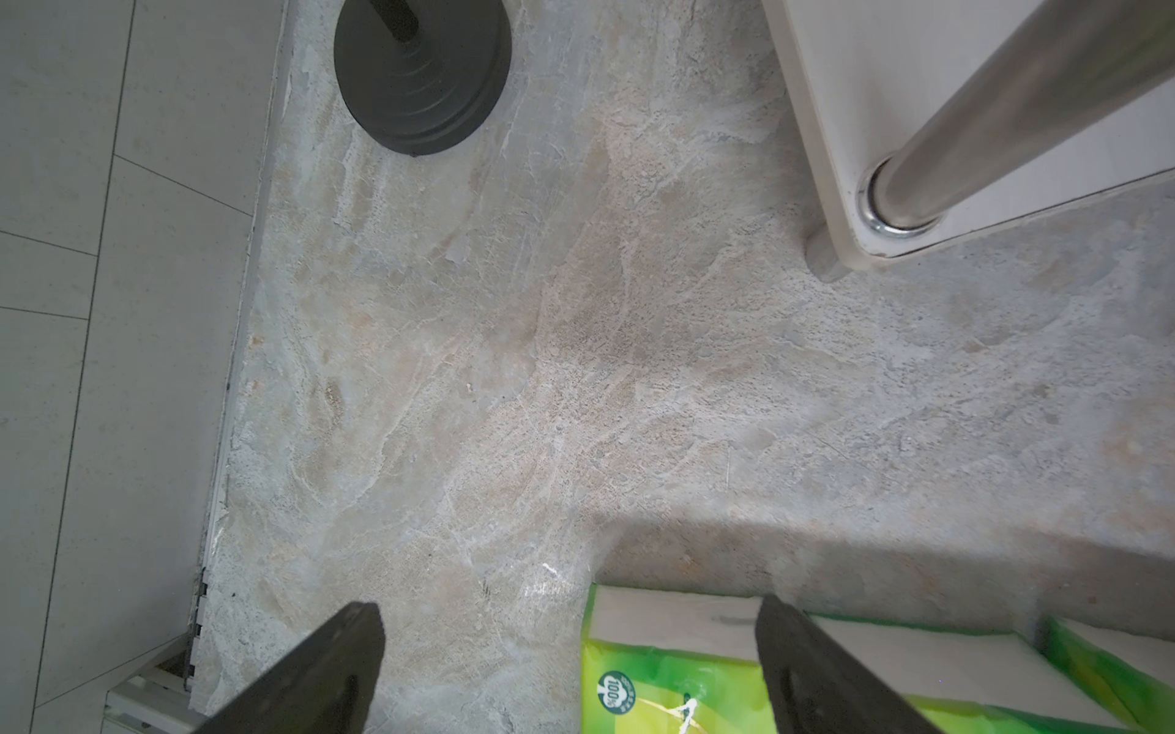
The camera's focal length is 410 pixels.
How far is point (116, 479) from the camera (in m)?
0.27
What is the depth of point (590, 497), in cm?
23.5
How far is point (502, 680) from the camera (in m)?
0.24
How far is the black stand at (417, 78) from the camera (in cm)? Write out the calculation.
Actual size ≈ 10.6 cm
Edges: (336, 78), (507, 78)
Apparent size = 507 - 336 = 171 px
Distance from the camera = focal length · actual size / apparent size = 410 · 10.6 / 171 = 25.4 cm
